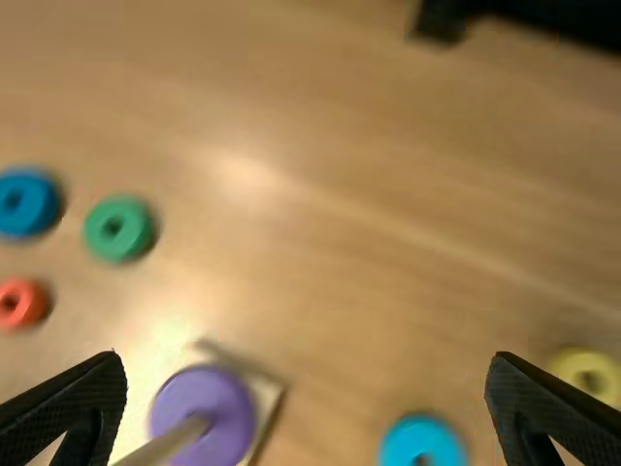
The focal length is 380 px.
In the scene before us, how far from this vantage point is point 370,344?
30.7cm

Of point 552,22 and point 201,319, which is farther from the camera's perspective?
point 552,22

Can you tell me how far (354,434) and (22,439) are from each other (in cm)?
27.3

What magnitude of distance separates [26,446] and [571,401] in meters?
0.095

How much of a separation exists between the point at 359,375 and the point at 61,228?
299 millimetres

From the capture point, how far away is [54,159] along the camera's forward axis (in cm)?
36.5

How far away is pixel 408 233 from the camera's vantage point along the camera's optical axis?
327mm

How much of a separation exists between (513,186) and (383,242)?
126 mm

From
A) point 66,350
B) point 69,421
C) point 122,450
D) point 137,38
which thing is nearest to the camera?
point 69,421

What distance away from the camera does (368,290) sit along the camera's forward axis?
317 mm

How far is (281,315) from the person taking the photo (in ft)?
1.040

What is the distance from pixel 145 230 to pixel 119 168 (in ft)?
0.255

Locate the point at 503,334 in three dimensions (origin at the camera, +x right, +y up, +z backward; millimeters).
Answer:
(161, -81, -303)

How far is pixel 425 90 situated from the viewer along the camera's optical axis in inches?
14.05

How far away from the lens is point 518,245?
31.8 cm

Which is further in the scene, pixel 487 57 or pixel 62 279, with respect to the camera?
pixel 487 57

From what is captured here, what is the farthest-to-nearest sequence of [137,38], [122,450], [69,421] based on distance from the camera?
[137,38] > [122,450] > [69,421]

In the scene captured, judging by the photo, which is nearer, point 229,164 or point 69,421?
point 69,421

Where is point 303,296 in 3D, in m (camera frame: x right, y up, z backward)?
(-0.001, -0.052, -0.319)

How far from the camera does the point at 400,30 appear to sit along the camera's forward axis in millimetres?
374

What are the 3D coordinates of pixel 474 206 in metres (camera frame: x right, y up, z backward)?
(0.149, 0.025, -0.328)

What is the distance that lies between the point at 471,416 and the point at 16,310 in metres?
0.379

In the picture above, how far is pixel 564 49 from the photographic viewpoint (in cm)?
35.8
